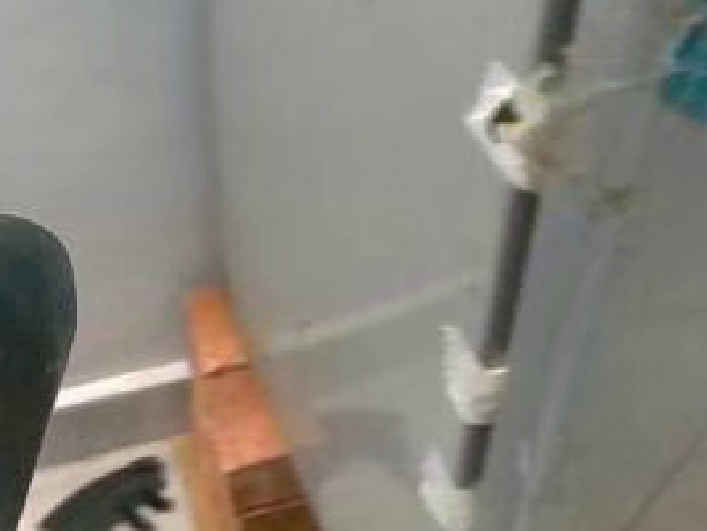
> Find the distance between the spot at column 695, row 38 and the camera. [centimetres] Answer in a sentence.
Seen from the camera, the spot at column 695, row 38 lies at a depth of 26.8 centimetres.
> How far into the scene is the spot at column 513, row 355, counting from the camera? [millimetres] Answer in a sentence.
Looking through the camera, the spot at column 513, row 355 is about 387 millimetres away.
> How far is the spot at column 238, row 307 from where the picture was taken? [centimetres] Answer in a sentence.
Along the camera's viewing axis, the spot at column 238, row 307 is 84.3 centimetres out.
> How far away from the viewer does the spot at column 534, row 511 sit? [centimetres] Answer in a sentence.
The range from the camera to the spot at column 534, row 511 is 41.0 centimetres.
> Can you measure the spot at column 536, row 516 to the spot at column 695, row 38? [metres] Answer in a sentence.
From the spot at column 536, row 516 to the spot at column 695, row 38 it is 0.209 metres.
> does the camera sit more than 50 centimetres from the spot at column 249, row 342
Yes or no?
yes
